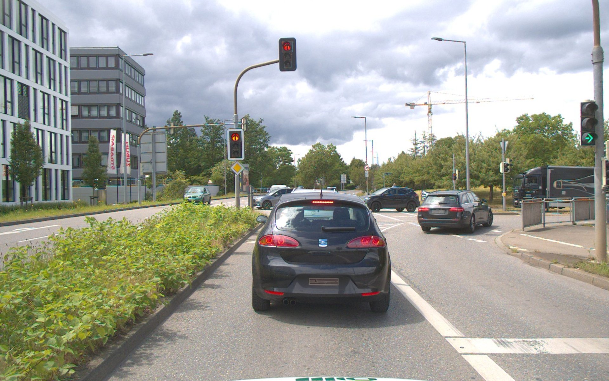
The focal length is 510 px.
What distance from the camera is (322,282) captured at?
579 cm

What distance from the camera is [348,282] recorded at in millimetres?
5832

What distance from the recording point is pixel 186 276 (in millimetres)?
6828

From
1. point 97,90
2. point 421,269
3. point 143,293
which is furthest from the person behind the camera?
point 97,90

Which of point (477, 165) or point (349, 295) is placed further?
point (477, 165)

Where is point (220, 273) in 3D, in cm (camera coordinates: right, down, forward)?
(-161, 147, 926)

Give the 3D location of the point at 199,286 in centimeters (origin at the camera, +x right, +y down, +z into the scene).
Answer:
(-167, 143, 777)

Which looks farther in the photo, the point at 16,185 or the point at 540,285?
the point at 16,185

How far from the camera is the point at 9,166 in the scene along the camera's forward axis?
42.8 m

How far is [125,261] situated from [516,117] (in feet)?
223

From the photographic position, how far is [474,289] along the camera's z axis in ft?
26.2

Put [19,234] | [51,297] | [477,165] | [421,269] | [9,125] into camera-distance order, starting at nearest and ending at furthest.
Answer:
[51,297] < [421,269] < [19,234] < [9,125] < [477,165]

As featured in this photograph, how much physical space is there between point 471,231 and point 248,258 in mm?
9852

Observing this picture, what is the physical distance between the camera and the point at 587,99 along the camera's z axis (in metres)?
9.95

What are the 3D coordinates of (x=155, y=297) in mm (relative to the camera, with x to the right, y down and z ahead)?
(-1646, 1125, 5479)

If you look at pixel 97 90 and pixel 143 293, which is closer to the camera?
pixel 143 293

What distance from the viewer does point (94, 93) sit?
78223 millimetres

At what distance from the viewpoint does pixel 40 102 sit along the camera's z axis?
4852cm

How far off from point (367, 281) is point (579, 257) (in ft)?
22.5

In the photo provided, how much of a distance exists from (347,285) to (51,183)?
51983 mm

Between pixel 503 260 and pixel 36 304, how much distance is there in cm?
935

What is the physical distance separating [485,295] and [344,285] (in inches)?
113

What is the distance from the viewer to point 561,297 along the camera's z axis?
291 inches
